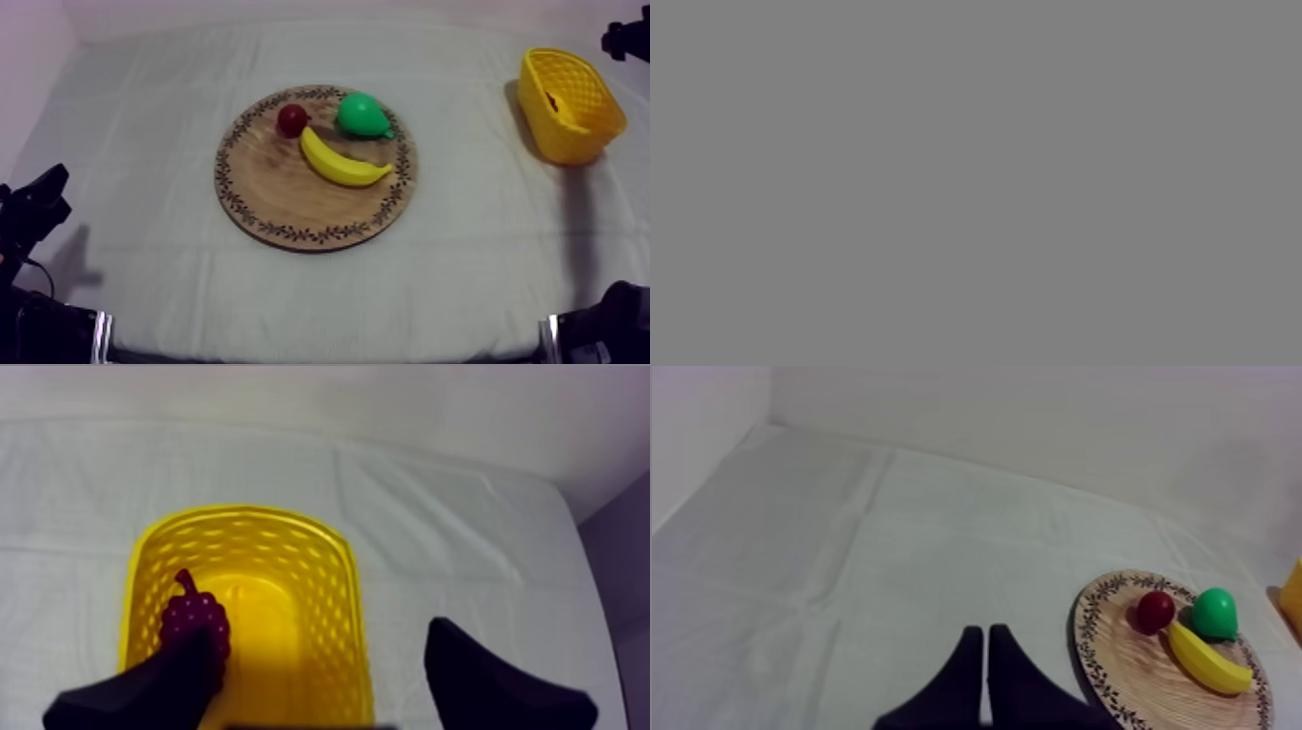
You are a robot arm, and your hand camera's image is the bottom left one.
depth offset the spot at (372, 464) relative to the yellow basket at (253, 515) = 8.3 inches
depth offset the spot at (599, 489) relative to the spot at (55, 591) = 16.6 inches
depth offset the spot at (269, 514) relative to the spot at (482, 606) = -5.7 inches
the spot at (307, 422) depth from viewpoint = 20.2 inches
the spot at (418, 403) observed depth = 20.1 inches
